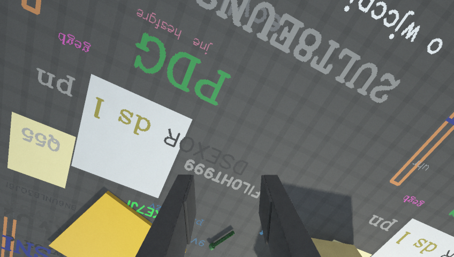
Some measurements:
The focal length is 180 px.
Question: Lateral shift needed to align the end effector with the tile at (104, 231) (centimetres)? No need to be exact.
Answer: Left 13 centimetres.

Question: to reach the bolt the gripper should move how much each direction in its frame
(Unit: centimetres) No need to be exact.
Answer: Left 1 centimetre; down 12 centimetres; forward 7 centimetres.

Question: Estimate the sideways and vertical offset of the spot at (394, 233) from the gripper's line of sight. (Unit: centimetres) No need to be exact.
Answer: Right 18 centimetres; down 11 centimetres.

Question: Relative to my gripper, is the spot at (279, 160) on the left or the right?
Answer: Right.

Question: How far ahead of the fingertips is the tile at (104, 231), measured along the gripper's pointing direction (centimetres)? No need to be exact.
Answer: ~7 centimetres.

Question: Say whether I should move up or down, in my camera's view, to point at the tile at (104, 231).
Answer: Down.

